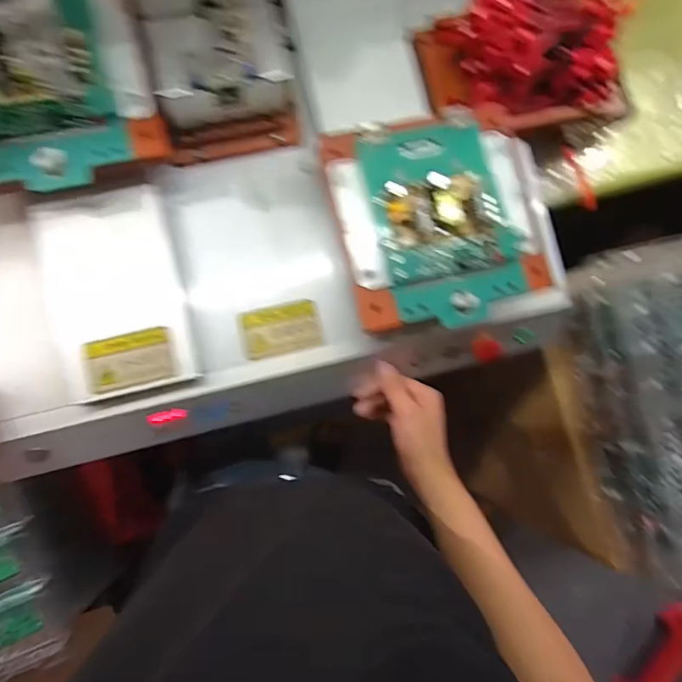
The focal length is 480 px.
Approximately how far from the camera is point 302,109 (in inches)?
20.87

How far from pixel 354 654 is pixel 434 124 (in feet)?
1.53

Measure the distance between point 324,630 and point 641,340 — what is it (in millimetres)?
471

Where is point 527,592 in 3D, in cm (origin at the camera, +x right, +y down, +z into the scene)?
(17.1, 23.1, 42.2)

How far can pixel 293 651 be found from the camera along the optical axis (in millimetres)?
308

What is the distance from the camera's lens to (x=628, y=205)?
129.4 cm

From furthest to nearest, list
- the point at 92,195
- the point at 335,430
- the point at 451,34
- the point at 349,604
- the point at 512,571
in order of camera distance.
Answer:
the point at 335,430, the point at 451,34, the point at 92,195, the point at 512,571, the point at 349,604

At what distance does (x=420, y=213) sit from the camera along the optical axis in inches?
17.79

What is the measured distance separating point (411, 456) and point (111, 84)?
45.7 centimetres

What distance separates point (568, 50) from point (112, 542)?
39.75 inches

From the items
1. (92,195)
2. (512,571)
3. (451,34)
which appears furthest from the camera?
(451,34)

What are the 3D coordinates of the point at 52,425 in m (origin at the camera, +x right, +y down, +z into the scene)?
(-0.286, 0.086, 0.475)

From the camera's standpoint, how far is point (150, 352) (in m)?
0.49

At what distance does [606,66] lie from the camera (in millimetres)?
548

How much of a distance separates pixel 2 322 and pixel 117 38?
0.29 meters

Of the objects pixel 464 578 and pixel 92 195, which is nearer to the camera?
pixel 464 578

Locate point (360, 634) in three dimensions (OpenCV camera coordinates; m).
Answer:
(0.014, 0.202, 0.317)

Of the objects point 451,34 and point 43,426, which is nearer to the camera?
point 43,426

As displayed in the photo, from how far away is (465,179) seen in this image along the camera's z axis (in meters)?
0.48

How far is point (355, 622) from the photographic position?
1.054 ft

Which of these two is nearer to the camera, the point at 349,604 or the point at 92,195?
the point at 349,604

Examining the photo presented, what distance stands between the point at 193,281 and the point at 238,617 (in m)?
0.32

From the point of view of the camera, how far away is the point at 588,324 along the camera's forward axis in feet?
1.92
